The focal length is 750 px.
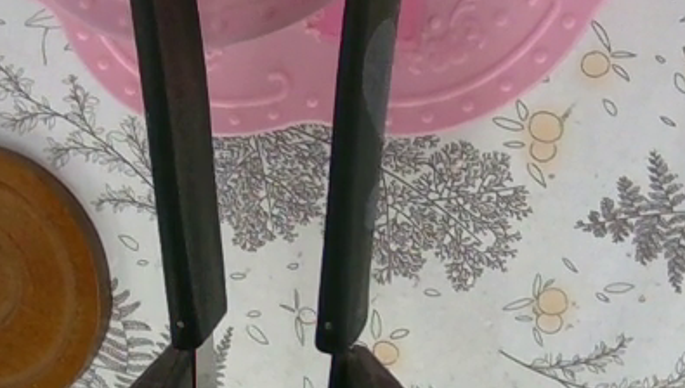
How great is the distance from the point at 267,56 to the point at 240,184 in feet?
0.154

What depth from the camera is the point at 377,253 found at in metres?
0.269

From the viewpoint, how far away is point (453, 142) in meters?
0.260

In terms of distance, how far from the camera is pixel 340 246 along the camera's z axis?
11.7cm

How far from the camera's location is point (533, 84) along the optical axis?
231 mm

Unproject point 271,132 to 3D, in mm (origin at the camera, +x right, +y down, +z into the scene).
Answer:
(-26, -21, 266)

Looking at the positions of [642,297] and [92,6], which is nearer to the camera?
[92,6]

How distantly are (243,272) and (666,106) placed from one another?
152 mm

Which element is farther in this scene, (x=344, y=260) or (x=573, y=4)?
(x=573, y=4)

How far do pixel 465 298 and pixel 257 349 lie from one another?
7.9cm

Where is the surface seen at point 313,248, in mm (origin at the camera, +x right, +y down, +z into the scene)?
(-11, 20, 271)

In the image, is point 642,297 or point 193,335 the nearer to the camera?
point 193,335

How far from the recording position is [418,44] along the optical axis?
0.810ft

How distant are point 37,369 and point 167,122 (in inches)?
8.26

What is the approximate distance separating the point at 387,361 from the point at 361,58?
0.608 ft

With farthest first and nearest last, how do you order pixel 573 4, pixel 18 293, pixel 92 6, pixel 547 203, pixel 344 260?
1. pixel 18 293
2. pixel 547 203
3. pixel 573 4
4. pixel 92 6
5. pixel 344 260

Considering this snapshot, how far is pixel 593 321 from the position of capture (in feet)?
0.865

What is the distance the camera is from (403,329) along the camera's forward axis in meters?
0.272

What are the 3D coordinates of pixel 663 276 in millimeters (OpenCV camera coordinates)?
(106, 28, 259)

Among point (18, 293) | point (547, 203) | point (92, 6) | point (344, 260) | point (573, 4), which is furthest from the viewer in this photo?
point (18, 293)

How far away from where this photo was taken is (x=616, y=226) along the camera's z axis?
25.8 cm

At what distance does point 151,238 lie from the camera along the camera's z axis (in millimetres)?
277

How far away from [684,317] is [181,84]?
211 mm
